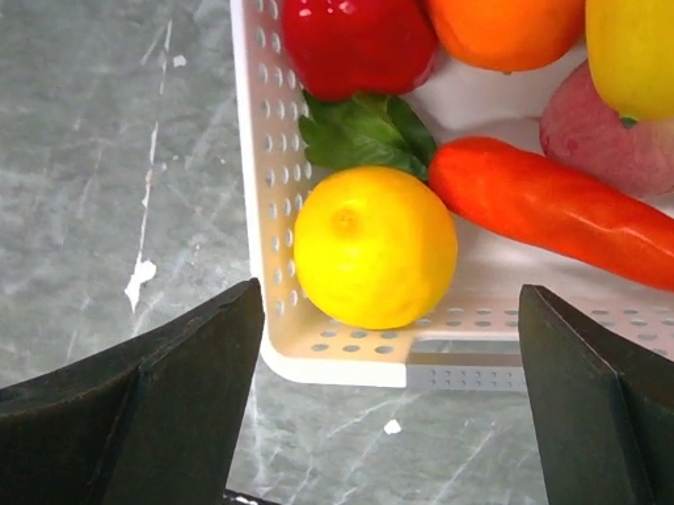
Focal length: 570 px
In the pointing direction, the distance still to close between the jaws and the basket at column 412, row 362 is 2.9 cm.
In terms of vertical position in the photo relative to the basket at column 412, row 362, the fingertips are further up.
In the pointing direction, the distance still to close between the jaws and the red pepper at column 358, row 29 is 12.0 cm.
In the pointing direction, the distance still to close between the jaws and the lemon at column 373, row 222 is 7.3 cm.
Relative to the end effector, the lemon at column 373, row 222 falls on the left.
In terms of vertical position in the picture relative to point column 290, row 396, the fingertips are further up.
